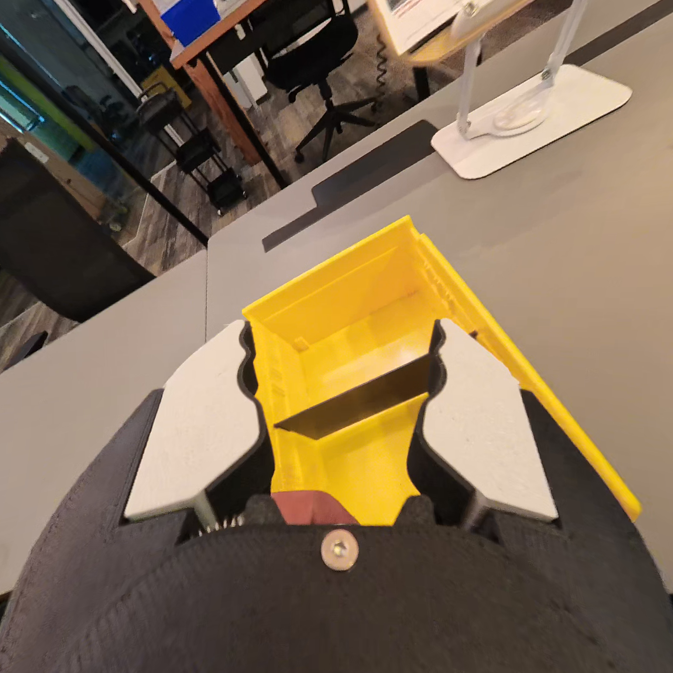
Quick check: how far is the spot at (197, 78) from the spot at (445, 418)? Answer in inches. 113.3 in
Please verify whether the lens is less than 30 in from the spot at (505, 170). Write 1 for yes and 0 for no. 1
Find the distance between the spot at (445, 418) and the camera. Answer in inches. 3.0 in
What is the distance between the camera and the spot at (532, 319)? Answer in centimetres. 30.3 cm
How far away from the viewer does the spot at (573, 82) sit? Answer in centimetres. 44.5 cm
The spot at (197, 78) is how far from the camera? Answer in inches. 83.2 in
